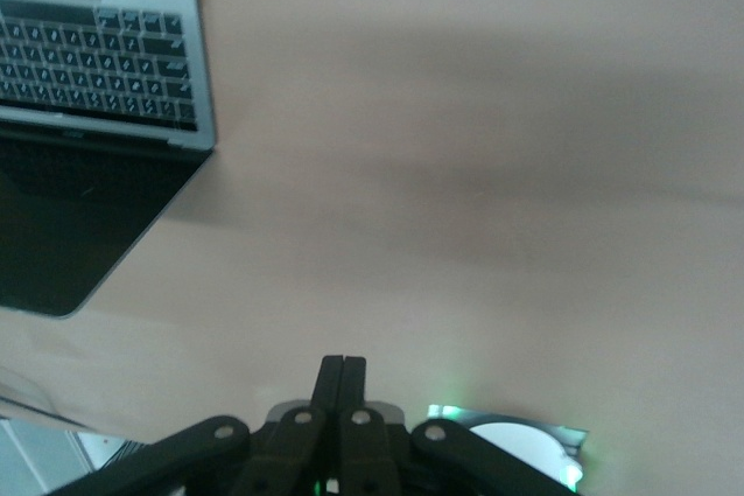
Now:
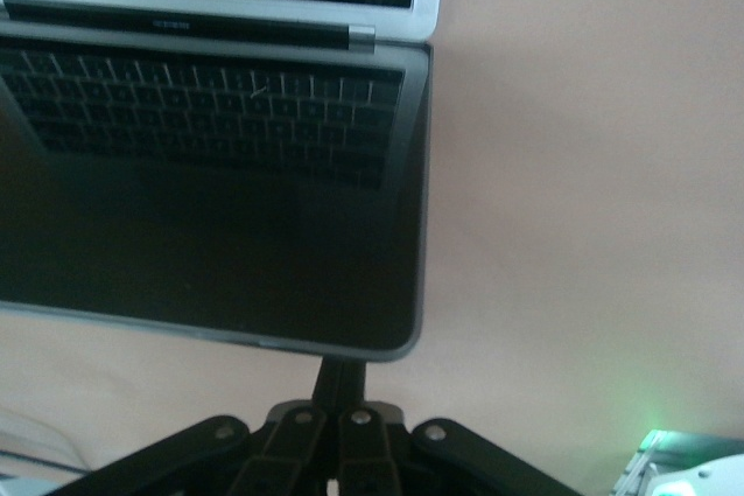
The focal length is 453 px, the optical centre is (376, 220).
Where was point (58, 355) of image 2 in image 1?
[30, 327]
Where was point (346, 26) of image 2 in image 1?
[165, 139]
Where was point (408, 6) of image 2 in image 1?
[196, 130]
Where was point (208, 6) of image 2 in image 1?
[91, 125]
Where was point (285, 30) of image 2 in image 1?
[134, 140]
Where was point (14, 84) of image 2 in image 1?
out of view
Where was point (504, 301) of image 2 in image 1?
[301, 304]
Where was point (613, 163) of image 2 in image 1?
[339, 221]
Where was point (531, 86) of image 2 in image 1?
[277, 175]
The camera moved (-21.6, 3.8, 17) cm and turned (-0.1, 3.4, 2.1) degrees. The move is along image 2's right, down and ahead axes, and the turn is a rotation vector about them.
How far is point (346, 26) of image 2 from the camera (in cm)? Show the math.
In image 1: (165, 139)
Lens distortion: small
Without the rotation = (165, 139) rotated by (0.1, -3.4, -2.1) degrees = (128, 144)
Shift in x = 128 - 346 = -218 px
Pixels from centre = 128 - 376 = -248 px
Depth = (focal length * move right - pixels from centre * move ahead) / shift = (453 * (-21.6) - (-248) * 17) / (-218) = (-9784.8 - (-4216)) / (-218) = -5568.8 / (-218) = 25.5 cm
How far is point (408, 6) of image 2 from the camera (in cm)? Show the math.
In image 1: (196, 130)
Lens distortion: small
Without the rotation = (196, 130) rotated by (0.1, -3.4, -2.1) degrees = (161, 134)
Shift in x = 161 - 408 = -247 px
Pixels from centre = 161 - 376 = -215 px
Depth = (focal length * move right - pixels from centre * move ahead) / shift = (453 * (-21.6) - (-215) * 17) / (-247) = (-9784.8 - (-3655)) / (-247) = -6129.8 / (-247) = 24.8 cm
